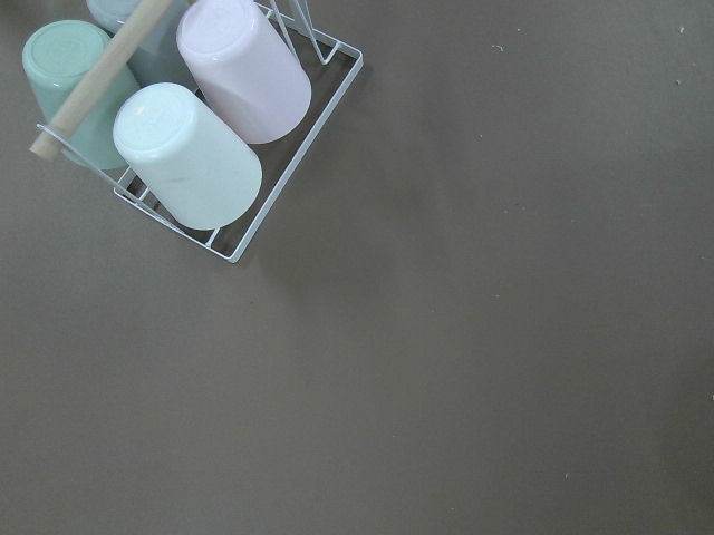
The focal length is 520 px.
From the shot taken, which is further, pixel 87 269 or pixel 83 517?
pixel 87 269

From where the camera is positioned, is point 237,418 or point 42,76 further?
point 237,418

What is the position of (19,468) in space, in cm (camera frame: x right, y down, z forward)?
(-28.2, 16.5, 43.0)

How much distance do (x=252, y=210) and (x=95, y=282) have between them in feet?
0.51

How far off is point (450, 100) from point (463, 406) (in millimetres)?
270

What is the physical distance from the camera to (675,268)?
0.42m

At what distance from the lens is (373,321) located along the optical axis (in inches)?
17.08

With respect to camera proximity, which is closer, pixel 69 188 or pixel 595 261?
pixel 595 261

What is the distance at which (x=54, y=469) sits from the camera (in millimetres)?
427

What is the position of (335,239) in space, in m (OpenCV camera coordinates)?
(-0.020, -0.028, 0.453)

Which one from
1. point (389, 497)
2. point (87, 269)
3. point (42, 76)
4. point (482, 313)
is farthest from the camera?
point (87, 269)

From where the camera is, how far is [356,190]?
462mm

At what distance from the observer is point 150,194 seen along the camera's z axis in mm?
476

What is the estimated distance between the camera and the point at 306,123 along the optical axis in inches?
18.77

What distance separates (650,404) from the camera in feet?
1.32

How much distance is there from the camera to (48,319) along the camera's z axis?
457 millimetres

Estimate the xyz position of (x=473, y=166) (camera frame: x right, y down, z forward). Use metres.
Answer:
(0.102, -0.092, 0.458)

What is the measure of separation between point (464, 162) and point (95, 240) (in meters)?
0.34

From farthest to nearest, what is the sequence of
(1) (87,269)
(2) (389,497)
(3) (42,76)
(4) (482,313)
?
(1) (87,269) → (4) (482,313) → (2) (389,497) → (3) (42,76)

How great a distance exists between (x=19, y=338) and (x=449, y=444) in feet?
1.25

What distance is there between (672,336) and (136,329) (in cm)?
44.3

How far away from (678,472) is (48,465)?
0.50 m

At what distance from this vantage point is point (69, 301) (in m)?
0.46
